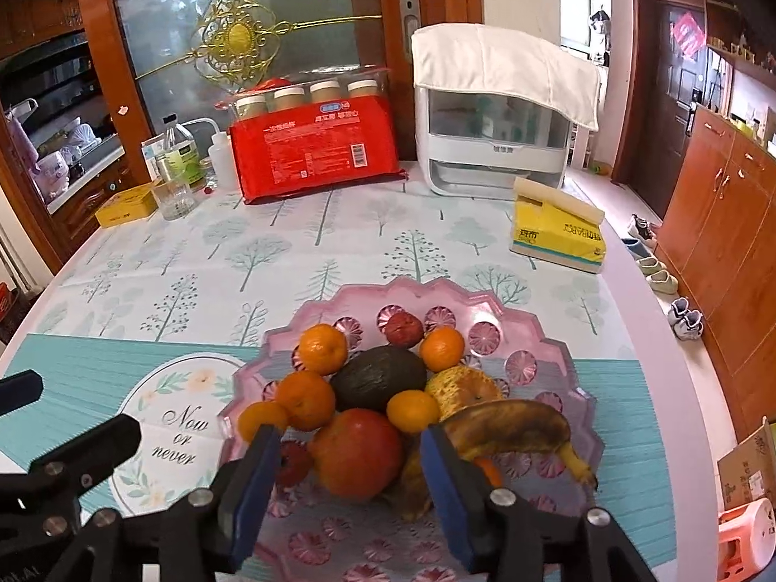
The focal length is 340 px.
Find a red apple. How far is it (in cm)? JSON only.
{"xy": [359, 452], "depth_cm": 21.6}
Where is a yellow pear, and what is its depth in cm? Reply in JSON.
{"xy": [460, 385], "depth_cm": 23.7}
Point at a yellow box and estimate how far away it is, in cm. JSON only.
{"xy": [125, 209], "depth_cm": 62.8}
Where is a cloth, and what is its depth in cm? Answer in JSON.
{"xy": [498, 65], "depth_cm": 32.1}
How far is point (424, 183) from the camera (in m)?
0.564
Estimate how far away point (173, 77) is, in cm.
54.2
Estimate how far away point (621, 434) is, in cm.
24.5
